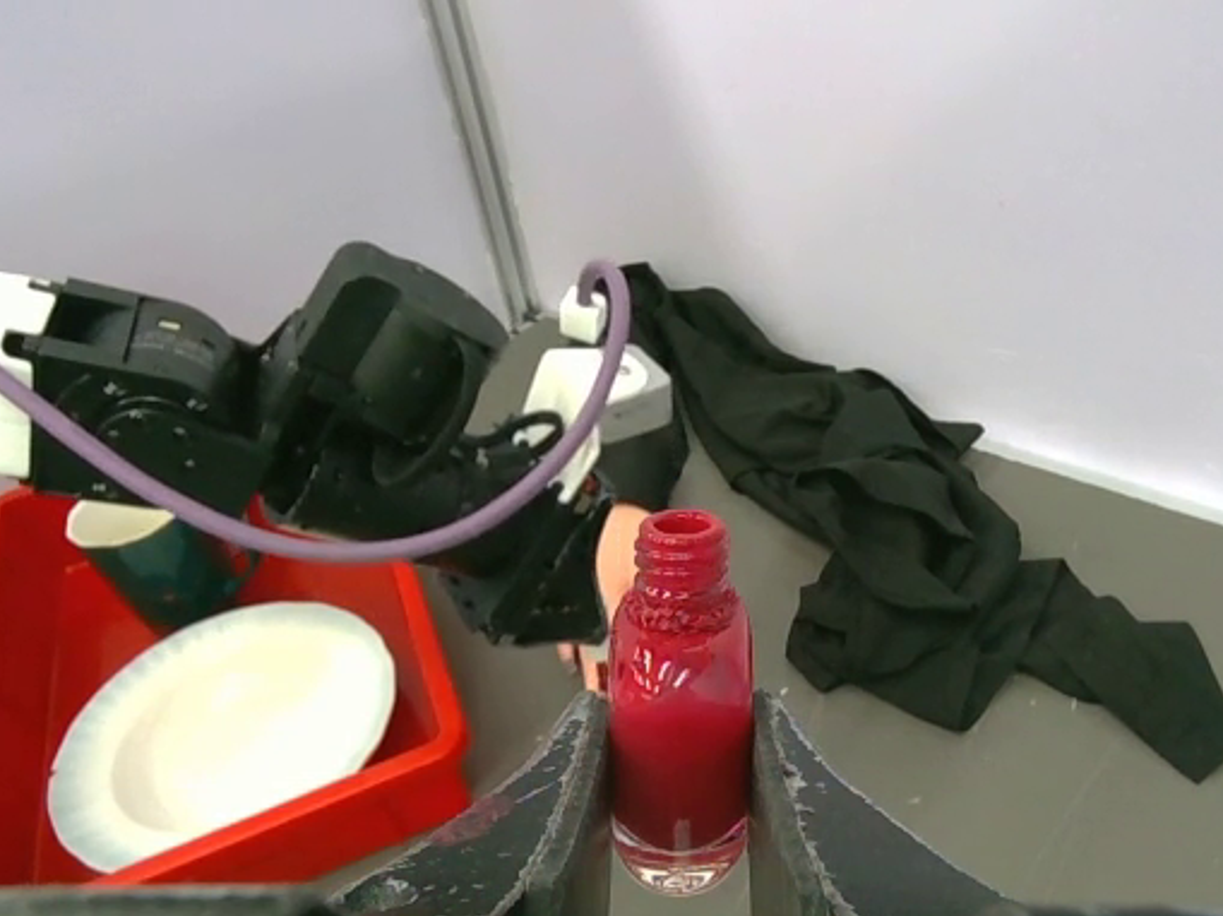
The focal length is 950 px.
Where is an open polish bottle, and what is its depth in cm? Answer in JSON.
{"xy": [681, 652], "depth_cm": 12.2}
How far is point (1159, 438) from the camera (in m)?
0.71
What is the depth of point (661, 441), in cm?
78.0
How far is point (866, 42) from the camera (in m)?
0.67
